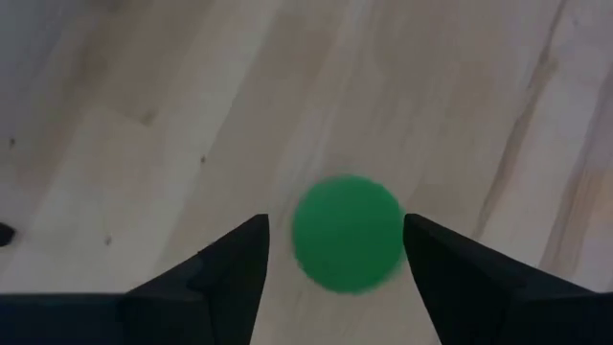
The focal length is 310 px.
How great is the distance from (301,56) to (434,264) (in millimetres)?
175

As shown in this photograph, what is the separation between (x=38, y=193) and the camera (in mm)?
211

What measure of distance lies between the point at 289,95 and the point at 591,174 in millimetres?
210

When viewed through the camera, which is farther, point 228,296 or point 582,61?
point 582,61

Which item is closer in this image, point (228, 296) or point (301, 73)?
point (228, 296)

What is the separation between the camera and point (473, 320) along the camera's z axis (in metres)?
0.068

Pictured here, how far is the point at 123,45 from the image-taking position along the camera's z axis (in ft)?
0.723

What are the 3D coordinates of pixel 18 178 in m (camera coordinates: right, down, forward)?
(-0.200, 0.002, 0.212)

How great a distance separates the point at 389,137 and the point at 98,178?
0.201m

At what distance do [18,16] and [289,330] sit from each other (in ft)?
0.963

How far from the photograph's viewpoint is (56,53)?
0.221m

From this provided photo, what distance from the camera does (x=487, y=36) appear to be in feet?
0.710

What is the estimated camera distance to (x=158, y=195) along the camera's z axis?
0.686ft

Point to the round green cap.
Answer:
[347,233]

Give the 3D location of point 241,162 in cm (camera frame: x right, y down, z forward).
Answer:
(-4.6, -0.9, 21.0)

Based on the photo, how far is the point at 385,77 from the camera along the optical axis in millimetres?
214

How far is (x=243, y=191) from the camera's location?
0.683ft

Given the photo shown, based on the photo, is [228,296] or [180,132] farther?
[180,132]
